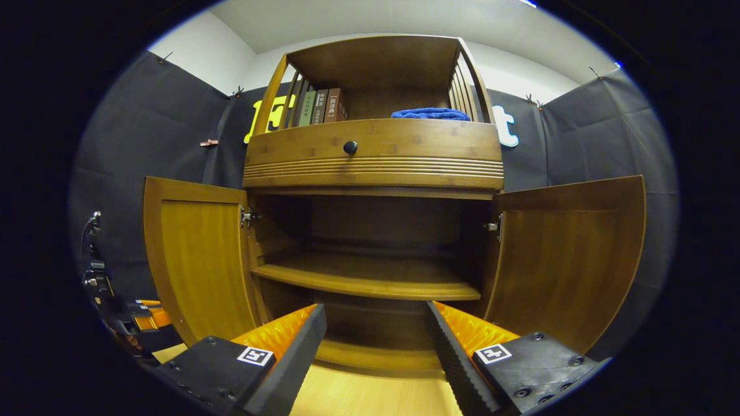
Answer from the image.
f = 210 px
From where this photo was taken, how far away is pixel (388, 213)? 31.2 in
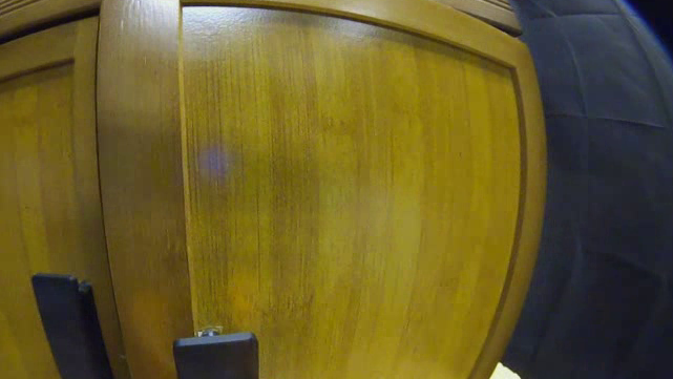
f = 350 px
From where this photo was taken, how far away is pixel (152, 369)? 5.1 in
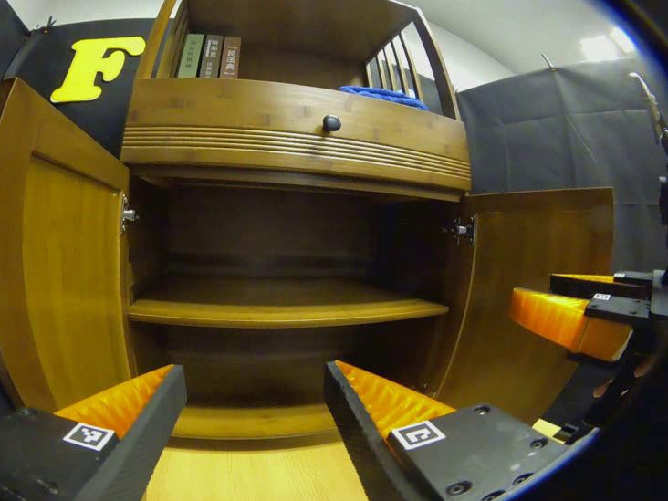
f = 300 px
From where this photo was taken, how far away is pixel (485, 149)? 48.3 in
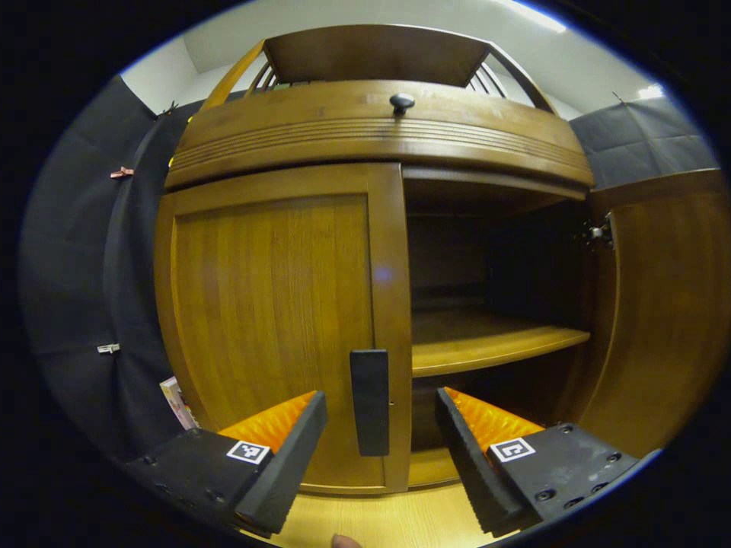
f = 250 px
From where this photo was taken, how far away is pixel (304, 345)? 8.1 in
